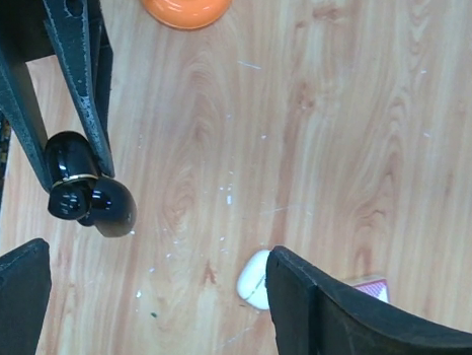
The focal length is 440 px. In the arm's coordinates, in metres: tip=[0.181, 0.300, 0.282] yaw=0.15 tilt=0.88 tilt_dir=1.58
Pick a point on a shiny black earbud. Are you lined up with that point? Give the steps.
Shiny black earbud: at (91, 199)
Where the gripper would land if lowered straight down: (125, 215)
Offset right in the image ≈ -0.024 m
Offset up in the image ≈ 0.018 m
Image right, in the arm's axes = (cos(yaw), sin(yaw)) = (cos(0.15), sin(0.15)) = (0.989, 0.149)
Image up, in the arm's axes = (-sin(yaw), cos(yaw)) = (-0.149, 0.989)
Move = offset right × image right + offset up × image up = -0.024 × (0.989, 0.149) + 0.018 × (-0.149, 0.989) = (-0.026, 0.014) m
Goal = tip + move = (0.181, 0.300) + (-0.026, 0.014) = (0.155, 0.314) m
Distance to move = √((-0.026)² + 0.014²) = 0.030 m
Lined up (within 0.02 m)? 0.030 ≥ 0.02, so no
